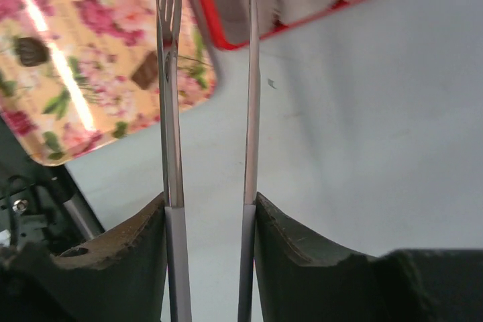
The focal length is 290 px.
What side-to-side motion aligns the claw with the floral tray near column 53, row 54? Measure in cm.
15.6 cm to the left.
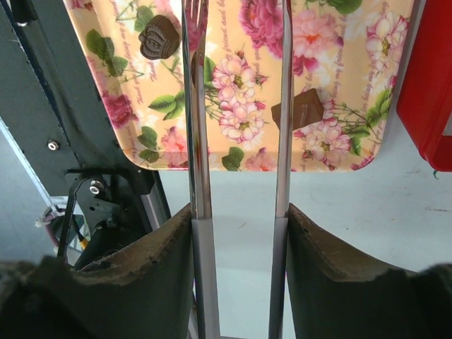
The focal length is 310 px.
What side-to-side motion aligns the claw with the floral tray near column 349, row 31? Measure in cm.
7.1 cm to the right.
